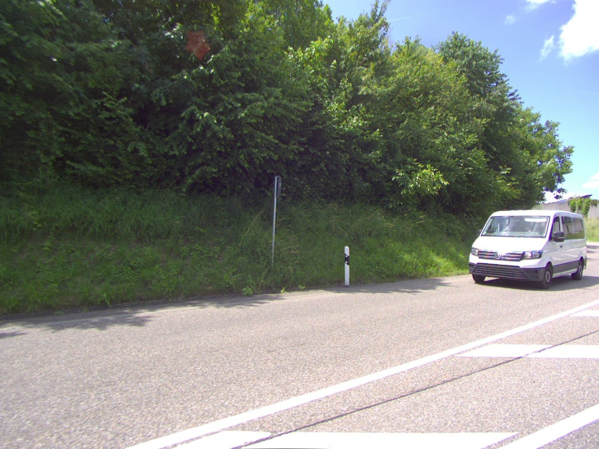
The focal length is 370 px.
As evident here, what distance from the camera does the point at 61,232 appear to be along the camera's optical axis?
7.79m

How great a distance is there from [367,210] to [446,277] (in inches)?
164

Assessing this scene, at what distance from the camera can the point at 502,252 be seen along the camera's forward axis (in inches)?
451

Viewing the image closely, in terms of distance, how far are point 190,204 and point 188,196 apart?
476mm

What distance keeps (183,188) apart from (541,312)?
29.7 feet

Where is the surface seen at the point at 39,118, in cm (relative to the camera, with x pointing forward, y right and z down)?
(864, -625, -244)

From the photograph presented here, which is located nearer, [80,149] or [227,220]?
[80,149]

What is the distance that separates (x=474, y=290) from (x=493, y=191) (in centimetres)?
1141

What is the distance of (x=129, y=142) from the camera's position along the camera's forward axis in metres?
9.14

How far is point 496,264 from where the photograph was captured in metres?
11.5

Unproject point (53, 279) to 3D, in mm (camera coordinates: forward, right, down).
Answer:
(6785, -4635, 991)

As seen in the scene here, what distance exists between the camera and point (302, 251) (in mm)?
11155

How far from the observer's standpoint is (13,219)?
7.12 metres

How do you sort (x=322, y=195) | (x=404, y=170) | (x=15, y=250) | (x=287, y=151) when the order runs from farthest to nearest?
1. (x=404, y=170)
2. (x=322, y=195)
3. (x=287, y=151)
4. (x=15, y=250)

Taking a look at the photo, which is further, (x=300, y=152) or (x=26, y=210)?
(x=300, y=152)

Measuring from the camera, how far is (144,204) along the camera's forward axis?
9.33m

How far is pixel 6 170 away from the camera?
8370mm

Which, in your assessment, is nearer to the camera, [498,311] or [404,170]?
[498,311]

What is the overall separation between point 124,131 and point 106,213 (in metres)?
2.26

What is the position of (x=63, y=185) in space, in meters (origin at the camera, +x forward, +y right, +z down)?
(8.73, -5.72, -0.92)

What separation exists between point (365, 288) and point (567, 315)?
13.8ft

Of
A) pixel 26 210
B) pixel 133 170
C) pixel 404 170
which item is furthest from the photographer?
pixel 404 170

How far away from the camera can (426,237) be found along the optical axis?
53.5 feet
